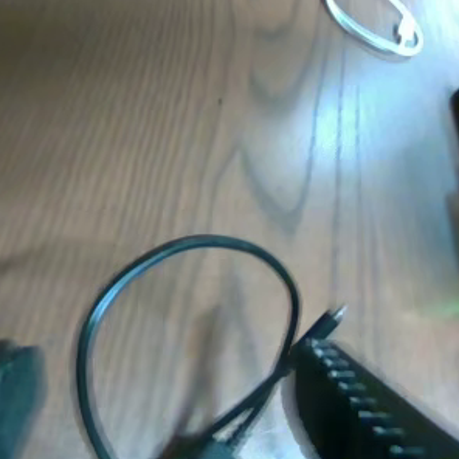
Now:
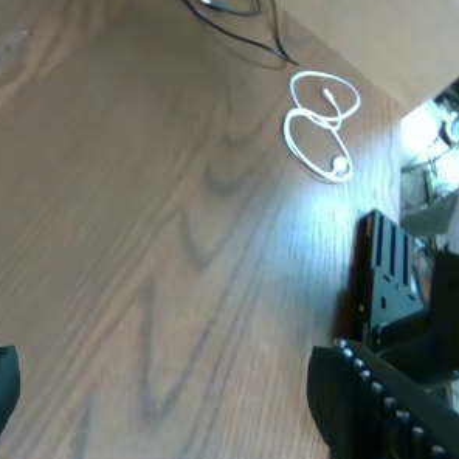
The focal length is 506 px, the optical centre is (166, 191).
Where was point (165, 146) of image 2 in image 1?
[184, 60]
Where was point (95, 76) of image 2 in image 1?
out of view
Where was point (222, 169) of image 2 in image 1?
[270, 74]
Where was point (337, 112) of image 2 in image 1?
out of view
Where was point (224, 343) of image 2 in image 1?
[358, 331]
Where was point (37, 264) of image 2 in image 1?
[51, 304]
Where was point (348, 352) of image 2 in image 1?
on the gripper
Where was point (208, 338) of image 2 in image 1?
[336, 332]
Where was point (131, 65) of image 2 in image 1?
out of view
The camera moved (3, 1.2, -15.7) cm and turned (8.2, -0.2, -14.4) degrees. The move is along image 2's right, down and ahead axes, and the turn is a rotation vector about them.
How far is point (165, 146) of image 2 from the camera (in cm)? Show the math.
Same point in image 1: (184, 60)
Lens distortion: small
Corrected for the turn = (184, 60) rotated by (-8.2, 0.2, 14.4) degrees = (208, 143)
Shift in x = 208 - 165 = 43 px
Pixels from centre = 208 - 166 = 42 px
Depth = (focal length × move right - pixels from centre × move ahead) / shift = (506 × 3 - 42 × (-15.7)) / 43 = (1518 - (-659.4)) / 43 = 2177.4 / 43 = 50.6 cm
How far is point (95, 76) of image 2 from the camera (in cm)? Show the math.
Same point in image 1: out of view, so can't triangulate
Estimated depth ≈ 50.8 cm
